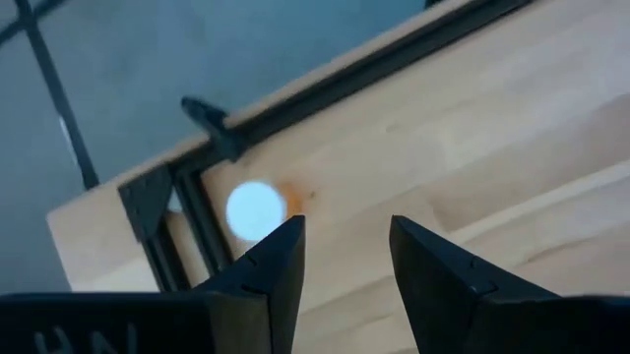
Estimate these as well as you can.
> The surface at (525, 220) is it farther from camera than the surface at (129, 250)?
No.
> How do the surface at (49, 271) and the surface at (381, 77) compare, which is closer to the camera?
The surface at (381, 77).
> Find the distance between the surface at (381, 77) and the surface at (501, 181). In centimetres, please.
Approximately 13.6 cm.
> Can you estimate how far the surface at (219, 112) is from the surface at (49, 271) in centimetres?
Approximately 155.9 cm.
> Compute the depth of the surface at (86, 88) in camera coordinates. In centimetres, please.
Approximately 135.3 cm.
> Guess how far the surface at (501, 181) is from the lens. In centimetres, please.
Approximately 26.7 cm.
> How far from the camera would you say the surface at (219, 112) is in centimetres?
Approximately 31.2 cm.
